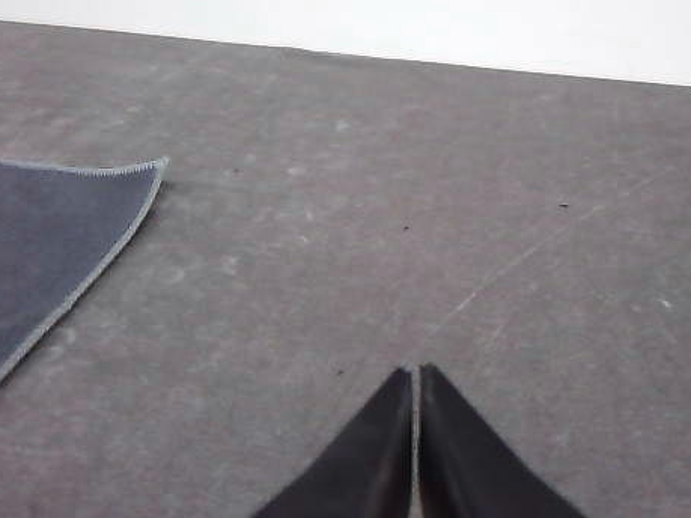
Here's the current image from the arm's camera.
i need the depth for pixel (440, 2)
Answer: In this image, the depth of pixel (440, 2) is roughly 26.4 inches.
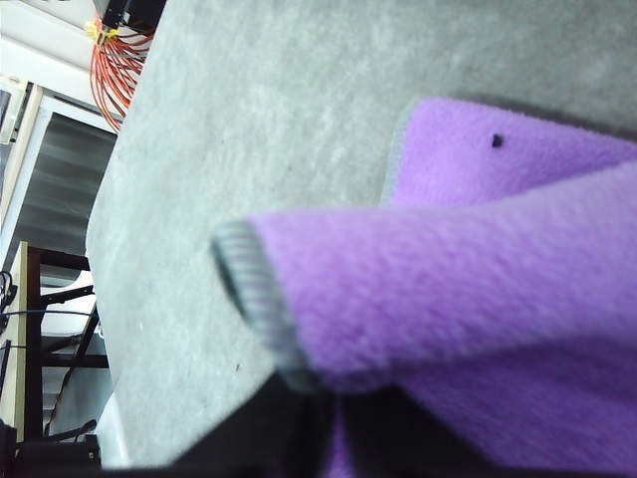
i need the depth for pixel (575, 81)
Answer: In this image, the depth of pixel (575, 81) is roughly 5.8 inches.
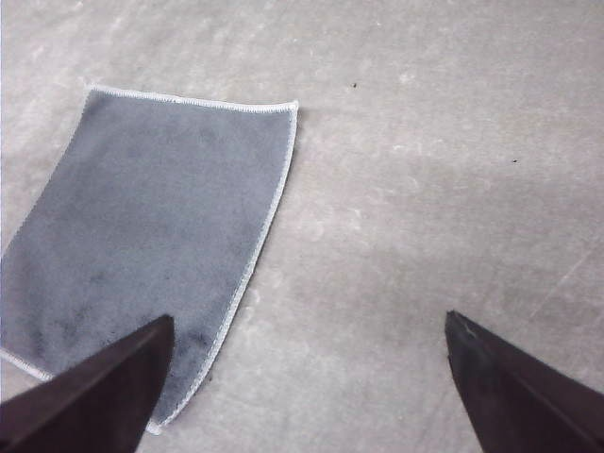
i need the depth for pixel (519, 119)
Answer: In this image, the depth of pixel (519, 119) is roughly 11.3 inches.
